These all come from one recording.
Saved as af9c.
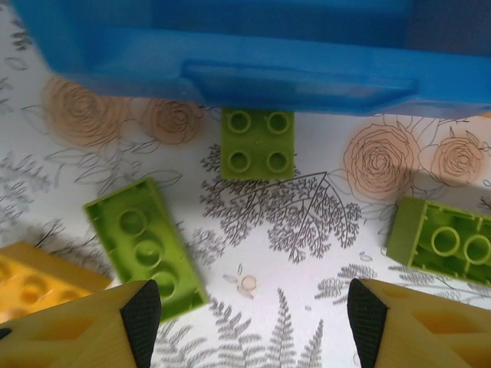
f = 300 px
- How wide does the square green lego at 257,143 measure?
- 1.2 in
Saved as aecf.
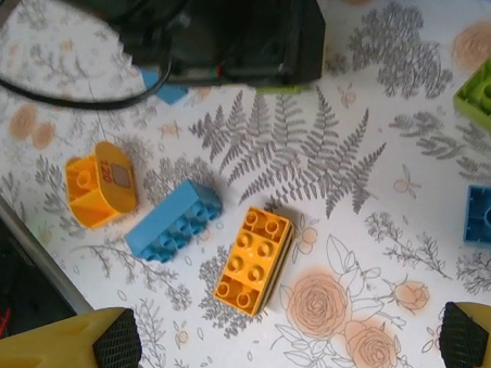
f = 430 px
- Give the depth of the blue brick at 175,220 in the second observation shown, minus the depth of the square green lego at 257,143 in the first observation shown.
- 6.3 in
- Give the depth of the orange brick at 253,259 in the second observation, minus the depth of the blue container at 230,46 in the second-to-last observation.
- 7.1 in
